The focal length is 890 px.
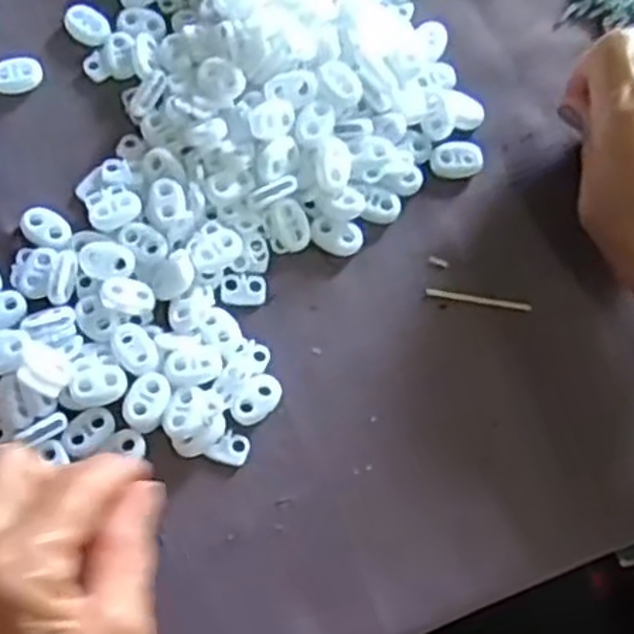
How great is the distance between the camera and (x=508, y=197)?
40.2 cm

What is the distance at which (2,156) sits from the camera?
1.258ft

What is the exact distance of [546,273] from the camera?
1.275 feet

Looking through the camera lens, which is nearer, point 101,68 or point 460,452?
point 460,452

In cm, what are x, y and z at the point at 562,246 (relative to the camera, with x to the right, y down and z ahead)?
(10.2, -2.8, 39.3)

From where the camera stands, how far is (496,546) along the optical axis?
34.7cm

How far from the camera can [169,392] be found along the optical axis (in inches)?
13.38

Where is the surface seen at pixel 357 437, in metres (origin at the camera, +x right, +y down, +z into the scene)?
(0.016, 0.048, 0.354)

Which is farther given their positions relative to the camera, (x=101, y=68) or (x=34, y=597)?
(x=101, y=68)

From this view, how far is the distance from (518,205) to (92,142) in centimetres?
18.7

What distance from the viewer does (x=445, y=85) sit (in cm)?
41.5

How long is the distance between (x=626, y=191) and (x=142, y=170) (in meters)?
0.19

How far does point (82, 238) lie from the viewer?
0.37 meters

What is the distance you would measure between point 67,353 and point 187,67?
0.451 ft

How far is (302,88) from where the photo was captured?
391 millimetres

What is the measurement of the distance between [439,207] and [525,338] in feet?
0.22

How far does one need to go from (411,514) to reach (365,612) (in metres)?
0.04

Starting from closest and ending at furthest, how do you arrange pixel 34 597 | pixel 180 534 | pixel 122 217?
pixel 34 597, pixel 180 534, pixel 122 217

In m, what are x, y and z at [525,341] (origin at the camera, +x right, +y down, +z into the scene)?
(0.085, 0.011, 0.379)

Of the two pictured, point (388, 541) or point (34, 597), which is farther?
point (388, 541)

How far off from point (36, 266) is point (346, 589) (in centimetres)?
17.9

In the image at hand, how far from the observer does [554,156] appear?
41.0 centimetres

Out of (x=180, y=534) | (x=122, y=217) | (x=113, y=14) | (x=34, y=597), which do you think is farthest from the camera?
(x=113, y=14)
